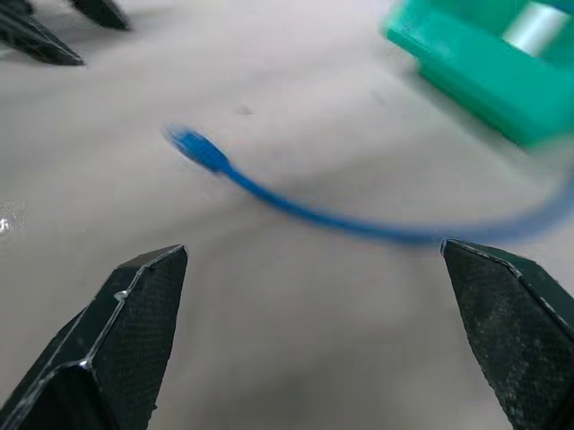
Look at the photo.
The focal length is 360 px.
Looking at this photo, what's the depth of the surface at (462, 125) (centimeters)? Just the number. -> 17.9
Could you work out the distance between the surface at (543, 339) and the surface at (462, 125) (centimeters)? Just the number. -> 14.3
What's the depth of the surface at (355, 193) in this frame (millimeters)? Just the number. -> 145
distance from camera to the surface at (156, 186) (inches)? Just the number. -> 5.7
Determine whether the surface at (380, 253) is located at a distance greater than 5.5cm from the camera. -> Yes.
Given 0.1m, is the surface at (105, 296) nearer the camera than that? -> Yes.
